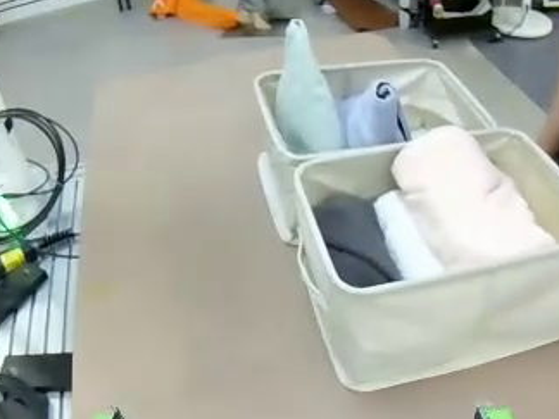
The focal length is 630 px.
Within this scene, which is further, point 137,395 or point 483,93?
point 483,93

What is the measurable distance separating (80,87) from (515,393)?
3.082 m

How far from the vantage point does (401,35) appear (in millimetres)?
3307

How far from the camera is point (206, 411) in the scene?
0.605 meters

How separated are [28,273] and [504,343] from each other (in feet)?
2.486

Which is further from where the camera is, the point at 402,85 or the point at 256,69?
the point at 256,69

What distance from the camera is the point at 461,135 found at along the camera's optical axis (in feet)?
2.194

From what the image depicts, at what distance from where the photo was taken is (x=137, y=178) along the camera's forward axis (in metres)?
0.940

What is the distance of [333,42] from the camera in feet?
4.073

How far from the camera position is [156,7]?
387.4 cm

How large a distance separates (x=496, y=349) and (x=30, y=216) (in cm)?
85.4

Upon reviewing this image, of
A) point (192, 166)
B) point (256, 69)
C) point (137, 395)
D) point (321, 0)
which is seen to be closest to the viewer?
point (137, 395)

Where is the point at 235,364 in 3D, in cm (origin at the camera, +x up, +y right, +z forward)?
(-16.4, -4.7, 64.8)

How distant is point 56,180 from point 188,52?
2394 mm

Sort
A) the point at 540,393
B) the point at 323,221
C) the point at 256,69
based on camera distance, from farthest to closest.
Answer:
the point at 256,69 → the point at 323,221 → the point at 540,393

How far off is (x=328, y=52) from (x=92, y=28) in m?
3.170

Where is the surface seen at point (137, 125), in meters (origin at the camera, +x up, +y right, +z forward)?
(0.147, -0.246, 1.060)

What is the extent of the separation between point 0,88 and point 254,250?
3.157 meters

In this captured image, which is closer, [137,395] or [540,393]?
[540,393]

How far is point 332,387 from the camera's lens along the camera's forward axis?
611mm

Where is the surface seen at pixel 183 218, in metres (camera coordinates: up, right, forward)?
(-0.011, -0.131, 0.849)

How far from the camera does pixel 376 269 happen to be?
0.627m

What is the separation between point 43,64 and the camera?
3.582 metres
